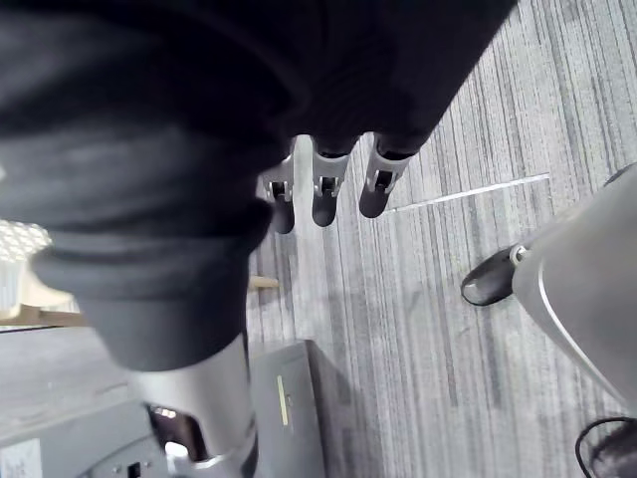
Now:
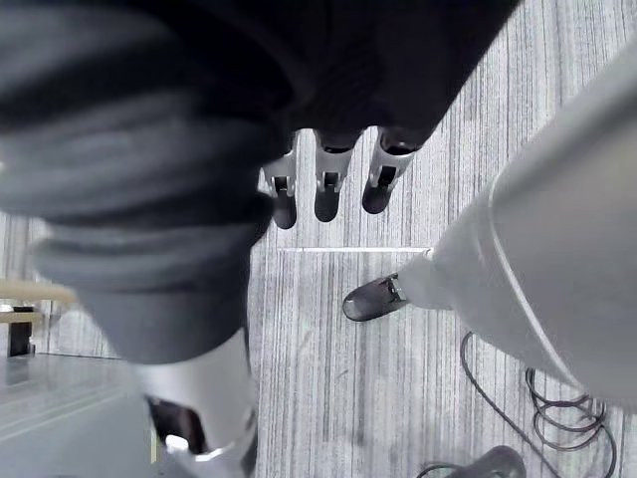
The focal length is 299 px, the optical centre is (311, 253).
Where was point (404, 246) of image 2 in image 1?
[517, 178]
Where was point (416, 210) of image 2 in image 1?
[525, 136]
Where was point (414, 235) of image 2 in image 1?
[528, 162]
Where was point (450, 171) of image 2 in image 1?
[560, 82]
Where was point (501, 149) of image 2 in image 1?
[619, 42]
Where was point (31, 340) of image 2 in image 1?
hidden
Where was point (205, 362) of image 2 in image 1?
on the gripper
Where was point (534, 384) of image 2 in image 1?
out of view
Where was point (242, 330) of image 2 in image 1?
on the gripper
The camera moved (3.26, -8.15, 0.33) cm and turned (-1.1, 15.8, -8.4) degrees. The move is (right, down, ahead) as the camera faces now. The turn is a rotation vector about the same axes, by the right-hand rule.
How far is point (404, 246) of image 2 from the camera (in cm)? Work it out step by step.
In image 1: (517, 178)
Lens distortion: small
With the camera's turn undone = (517, 178) rotated by (1.1, -15.8, 8.4) degrees = (421, 204)
Disparity in y = 204 - 246 = -42 px
Pixels from centre = 204 - 253 = -49 px
Depth = (focal length * move down - pixels from centre * move ahead) / disparity = (299 * (-8.15) - (-49) * 0.33) / (-42) = (-2436.85 - (-16.17)) / (-42) = -2420.68 / (-42) = 57.6 cm
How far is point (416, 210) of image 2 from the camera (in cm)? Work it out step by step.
In image 1: (525, 136)
Lens distortion: small
With the camera's turn undone = (525, 136) rotated by (1.1, -15.8, 8.4) degrees = (432, 169)
Disparity in y = 169 - 210 = -41 px
Pixels from centre = 169 - 253 = -84 px
Depth = (focal length * move down - pixels from centre * move ahead) / disparity = (299 * (-8.15) - (-84) * 0.33) / (-41) = (-2436.85 - (-27.72)) / (-41) = -2409.13 / (-41) = 58.8 cm
